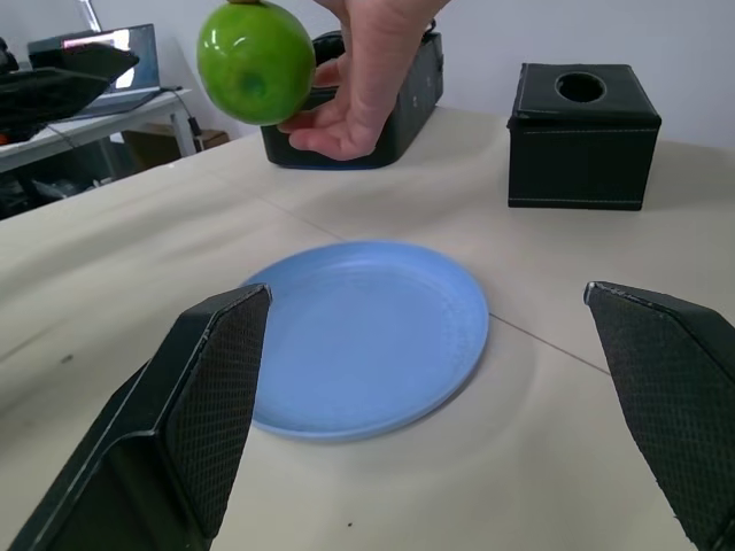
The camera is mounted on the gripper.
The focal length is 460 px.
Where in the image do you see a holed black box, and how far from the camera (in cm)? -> 583,136, 38.2cm
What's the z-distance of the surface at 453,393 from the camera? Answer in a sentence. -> The surface at 453,393 sits about 26.8cm away.
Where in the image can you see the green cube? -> I can't answer that: there isn't a green cube in the photo.
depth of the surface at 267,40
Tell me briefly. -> About 24.4cm from the camera.
